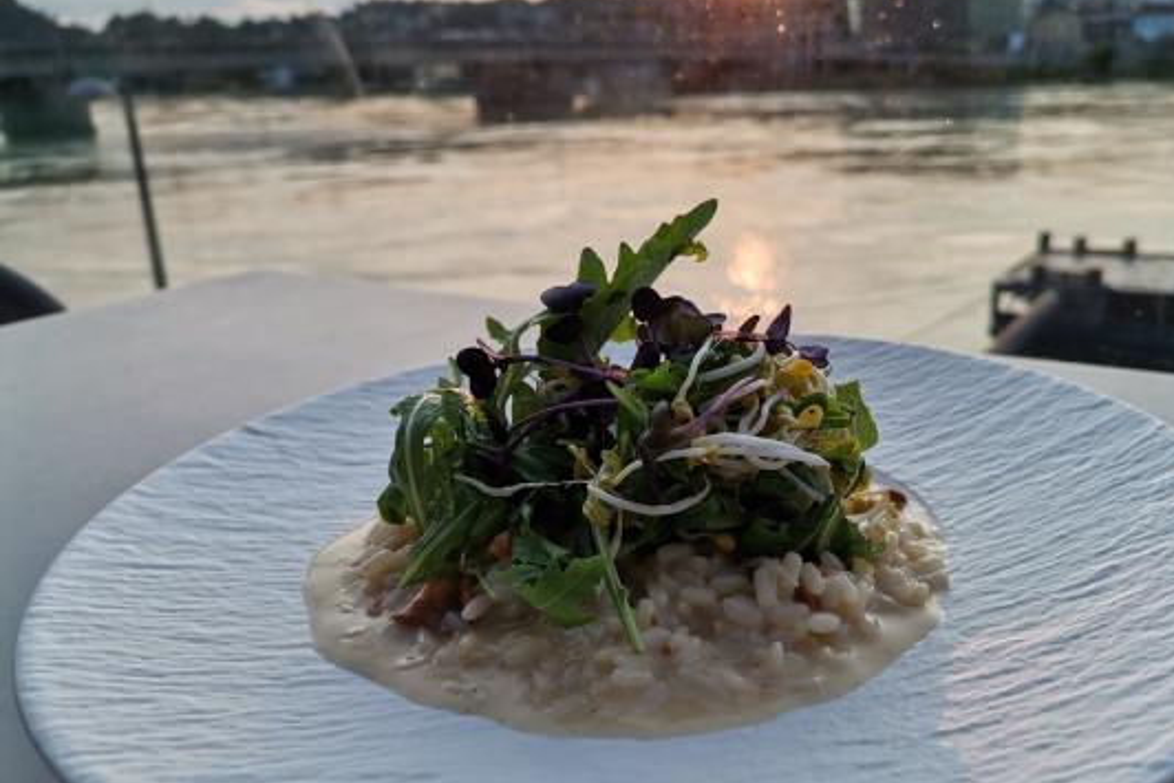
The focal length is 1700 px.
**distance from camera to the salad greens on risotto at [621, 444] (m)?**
0.381

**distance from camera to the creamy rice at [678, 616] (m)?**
0.355

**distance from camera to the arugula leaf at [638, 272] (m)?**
0.413

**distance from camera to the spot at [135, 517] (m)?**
0.392

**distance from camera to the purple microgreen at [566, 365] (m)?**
0.404

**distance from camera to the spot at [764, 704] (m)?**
0.324

